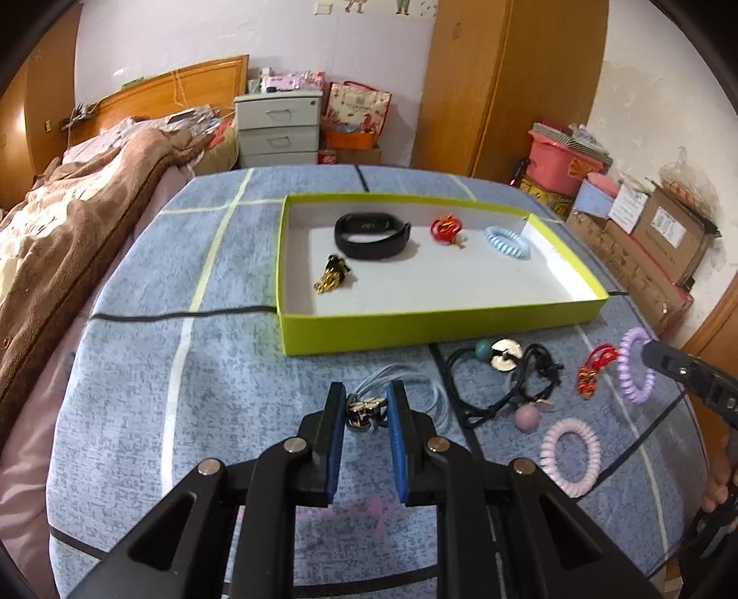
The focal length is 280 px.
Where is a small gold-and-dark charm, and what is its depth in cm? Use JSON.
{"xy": [365, 409], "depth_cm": 12.2}
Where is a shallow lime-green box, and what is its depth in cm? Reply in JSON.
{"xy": [438, 325], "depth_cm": 15.9}
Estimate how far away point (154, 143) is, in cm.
52.2
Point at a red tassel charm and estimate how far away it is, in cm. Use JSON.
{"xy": [593, 371], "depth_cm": 16.5}
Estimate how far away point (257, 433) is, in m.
0.124
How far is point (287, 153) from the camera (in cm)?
114.2
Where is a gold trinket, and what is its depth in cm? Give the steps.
Position in the image: (333, 274)
Endpoints: (325, 292), (342, 258)
Span in the image = √((342 − 325)² + (292 − 258)²) = 38 px
Physical span ≈ 2.7 cm
Depth = focal length × physical span / span in the image = 280 × 2.7 / 38 = 19.9 cm
